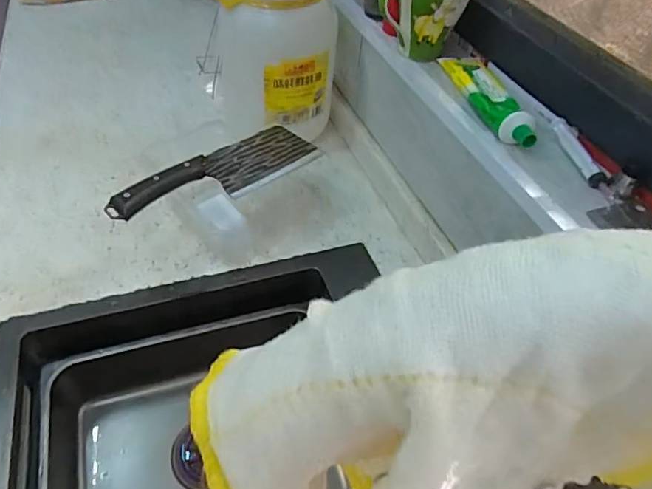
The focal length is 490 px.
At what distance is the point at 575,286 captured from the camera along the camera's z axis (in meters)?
0.13

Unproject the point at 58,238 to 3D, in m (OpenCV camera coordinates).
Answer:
(-0.361, -0.009, 0.653)

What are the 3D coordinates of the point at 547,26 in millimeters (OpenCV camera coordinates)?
(254, -250, 565)

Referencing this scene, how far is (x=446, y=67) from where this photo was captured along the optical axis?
63.2cm

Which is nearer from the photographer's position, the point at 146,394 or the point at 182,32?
the point at 146,394

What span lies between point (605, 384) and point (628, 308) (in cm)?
3.1

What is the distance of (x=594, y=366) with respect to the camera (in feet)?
0.44

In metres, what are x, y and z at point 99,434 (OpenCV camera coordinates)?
(-0.275, 0.230, 0.596)

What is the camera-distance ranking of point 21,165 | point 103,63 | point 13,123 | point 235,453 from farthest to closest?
1. point 103,63
2. point 13,123
3. point 21,165
4. point 235,453

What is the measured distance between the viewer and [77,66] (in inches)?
38.77

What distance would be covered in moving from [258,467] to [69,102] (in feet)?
3.10

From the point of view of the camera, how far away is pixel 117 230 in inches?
26.35

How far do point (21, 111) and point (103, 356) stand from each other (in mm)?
531

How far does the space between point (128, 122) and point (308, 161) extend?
40.4cm

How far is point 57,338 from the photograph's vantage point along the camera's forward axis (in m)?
0.57

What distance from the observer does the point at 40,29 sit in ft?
3.41

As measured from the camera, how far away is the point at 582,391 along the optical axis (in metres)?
0.14

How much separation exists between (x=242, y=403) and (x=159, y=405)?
543 millimetres

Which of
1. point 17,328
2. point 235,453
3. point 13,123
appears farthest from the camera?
point 13,123

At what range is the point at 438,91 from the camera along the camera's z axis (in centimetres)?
60.9

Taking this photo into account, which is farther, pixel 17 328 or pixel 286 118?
pixel 286 118

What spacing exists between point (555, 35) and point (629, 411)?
0.52 metres
